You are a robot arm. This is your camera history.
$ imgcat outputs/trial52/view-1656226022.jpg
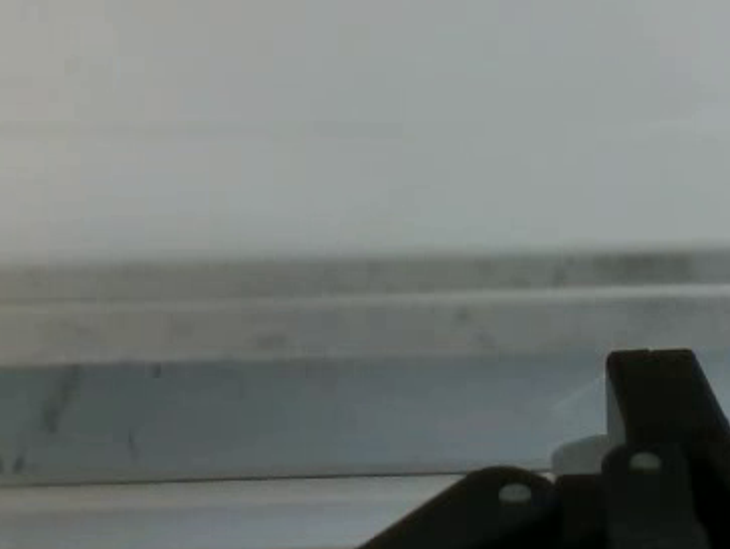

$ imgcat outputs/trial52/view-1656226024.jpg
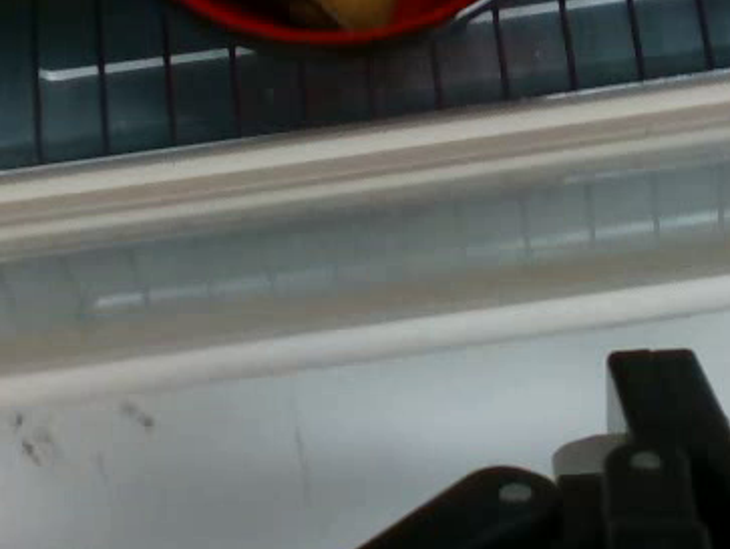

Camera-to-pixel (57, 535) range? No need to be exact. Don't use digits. four hundred twenty-one millimetres
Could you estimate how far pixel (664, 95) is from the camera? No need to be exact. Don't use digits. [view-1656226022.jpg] one hundred sixty-three millimetres
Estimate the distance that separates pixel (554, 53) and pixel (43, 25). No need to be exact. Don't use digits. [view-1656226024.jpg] one hundred ninety-four millimetres
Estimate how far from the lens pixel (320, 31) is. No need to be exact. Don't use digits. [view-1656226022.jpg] one hundred sixty-eight millimetres
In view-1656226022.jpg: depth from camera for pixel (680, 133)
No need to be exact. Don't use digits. one hundred sixty-two millimetres
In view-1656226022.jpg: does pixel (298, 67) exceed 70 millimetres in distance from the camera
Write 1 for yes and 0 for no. 1
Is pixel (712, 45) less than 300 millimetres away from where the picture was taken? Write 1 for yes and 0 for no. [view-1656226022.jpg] 1
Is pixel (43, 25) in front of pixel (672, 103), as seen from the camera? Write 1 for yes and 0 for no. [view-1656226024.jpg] 0
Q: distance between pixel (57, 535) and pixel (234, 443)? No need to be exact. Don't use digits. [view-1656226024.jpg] sixty-six millimetres
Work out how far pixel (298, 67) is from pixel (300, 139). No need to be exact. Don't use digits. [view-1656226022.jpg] ten millimetres
